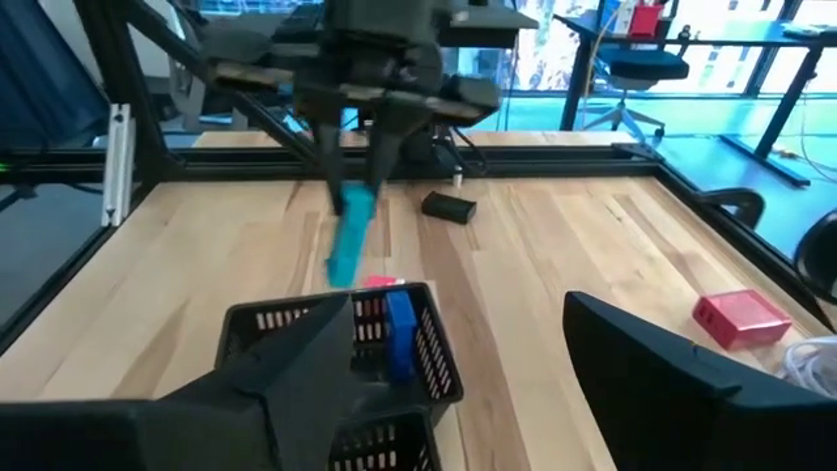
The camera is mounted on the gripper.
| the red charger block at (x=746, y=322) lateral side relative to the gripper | right |
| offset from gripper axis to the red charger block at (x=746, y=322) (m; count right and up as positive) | (0.260, -0.139) |
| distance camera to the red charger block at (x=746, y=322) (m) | 0.357 |
